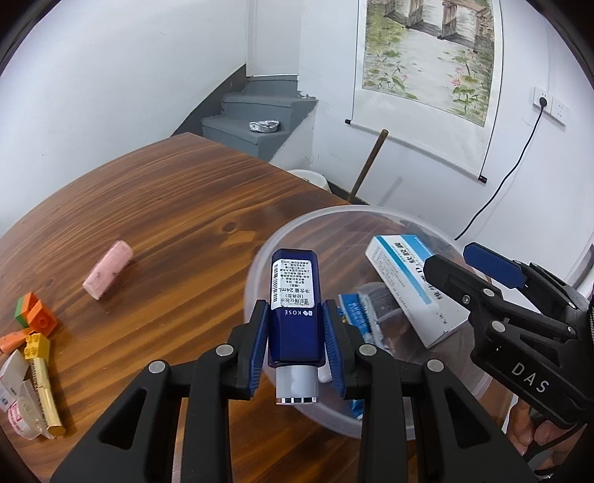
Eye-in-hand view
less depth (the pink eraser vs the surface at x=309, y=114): The pink eraser.
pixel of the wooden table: x=178, y=208
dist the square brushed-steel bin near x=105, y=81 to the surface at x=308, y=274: No square brushed-steel bin in this image.
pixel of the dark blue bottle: x=295, y=308
